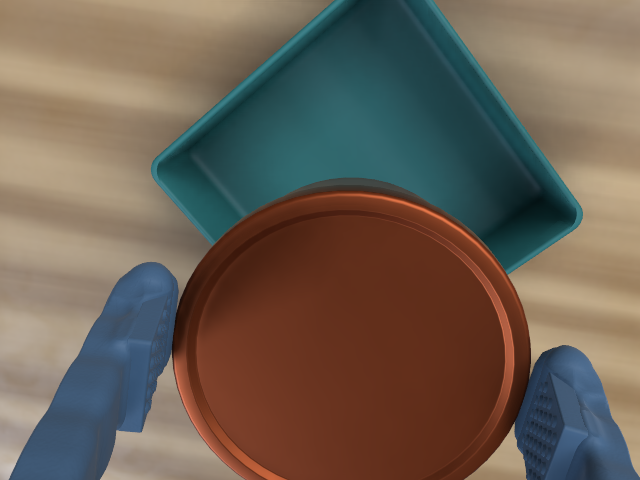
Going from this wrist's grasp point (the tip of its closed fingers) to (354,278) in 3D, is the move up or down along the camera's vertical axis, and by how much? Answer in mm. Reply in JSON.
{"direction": "up", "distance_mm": 23}

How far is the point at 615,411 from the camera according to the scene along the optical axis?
1.125ft

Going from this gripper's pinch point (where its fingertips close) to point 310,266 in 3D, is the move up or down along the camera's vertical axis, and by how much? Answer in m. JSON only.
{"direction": "up", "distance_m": 0.026}

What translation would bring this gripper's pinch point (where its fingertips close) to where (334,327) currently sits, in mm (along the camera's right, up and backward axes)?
(-5, 8, 4)

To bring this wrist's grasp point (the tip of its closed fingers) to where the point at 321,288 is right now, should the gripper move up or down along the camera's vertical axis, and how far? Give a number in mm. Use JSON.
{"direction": "up", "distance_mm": 20}

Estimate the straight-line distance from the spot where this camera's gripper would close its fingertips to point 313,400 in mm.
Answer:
18

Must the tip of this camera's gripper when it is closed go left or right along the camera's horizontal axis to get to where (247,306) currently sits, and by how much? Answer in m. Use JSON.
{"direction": "left", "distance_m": 0.030}

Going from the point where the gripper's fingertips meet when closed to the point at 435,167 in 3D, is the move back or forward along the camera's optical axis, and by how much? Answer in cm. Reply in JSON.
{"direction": "forward", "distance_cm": 13.2}

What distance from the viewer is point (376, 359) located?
0.171 meters

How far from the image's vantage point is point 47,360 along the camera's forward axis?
359 mm

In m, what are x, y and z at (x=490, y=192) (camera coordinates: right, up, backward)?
(0.089, 0.025, -0.307)

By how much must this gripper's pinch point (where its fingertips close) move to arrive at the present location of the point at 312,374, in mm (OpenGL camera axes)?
(-11, -6, -1)

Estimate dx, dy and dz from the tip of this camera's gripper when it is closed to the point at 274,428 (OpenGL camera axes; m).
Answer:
(-0.023, -0.024, -0.007)

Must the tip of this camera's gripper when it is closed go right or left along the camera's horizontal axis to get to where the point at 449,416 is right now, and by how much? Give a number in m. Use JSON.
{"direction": "right", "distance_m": 0.030}

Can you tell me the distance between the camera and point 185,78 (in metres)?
0.303

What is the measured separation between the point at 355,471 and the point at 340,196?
8.8 cm

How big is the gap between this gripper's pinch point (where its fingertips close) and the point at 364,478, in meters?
0.042

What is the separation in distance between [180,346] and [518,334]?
0.097 m

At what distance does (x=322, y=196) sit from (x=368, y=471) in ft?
0.291

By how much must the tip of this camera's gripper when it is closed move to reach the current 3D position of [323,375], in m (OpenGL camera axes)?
(-0.008, -0.006, 0.000)
